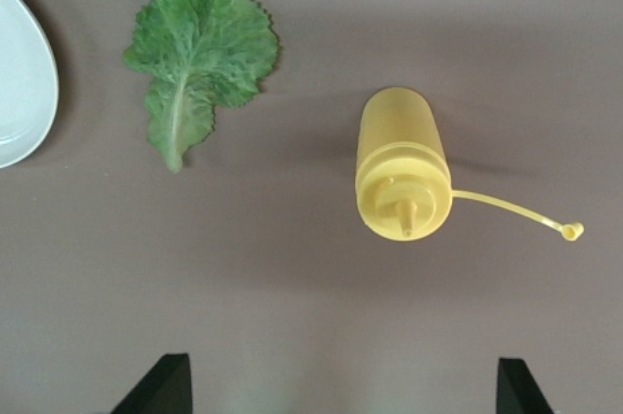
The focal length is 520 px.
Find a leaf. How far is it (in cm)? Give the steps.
Pixel: (205, 40)
Opposite edges: (140, 10), (233, 106)
Size in pixels = √((233 − 140)² + (106 − 10)²) = 134 px
Actual size ≈ 11.1 cm
Depth = focal length × actual size / size in pixels = 520 × 11.1 / 134 = 43.1 cm
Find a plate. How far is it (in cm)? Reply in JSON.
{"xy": [4, 88], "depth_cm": 46.1}
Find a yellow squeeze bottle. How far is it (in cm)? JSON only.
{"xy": [404, 192], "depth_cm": 32.5}
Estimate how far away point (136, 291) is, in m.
0.564
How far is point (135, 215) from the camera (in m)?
0.526
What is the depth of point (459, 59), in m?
0.462
